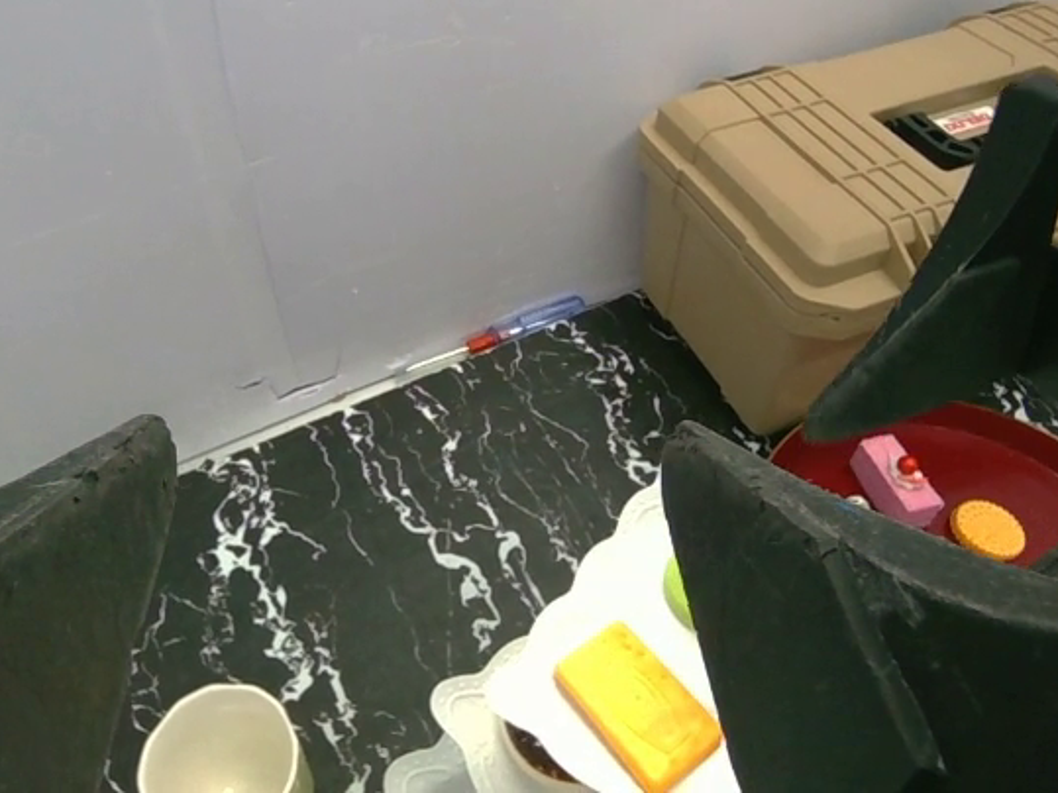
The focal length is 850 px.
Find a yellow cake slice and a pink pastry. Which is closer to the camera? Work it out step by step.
Yellow cake slice: at (654, 725), depth ≈ 30.2 cm
Pink pastry: at (898, 487), depth ≈ 61.6 cm
Depths: 30.2 < 61.6
Closer to the camera: yellow cake slice
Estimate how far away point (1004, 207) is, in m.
0.239
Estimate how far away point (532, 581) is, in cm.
62.2
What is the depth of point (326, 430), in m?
0.727
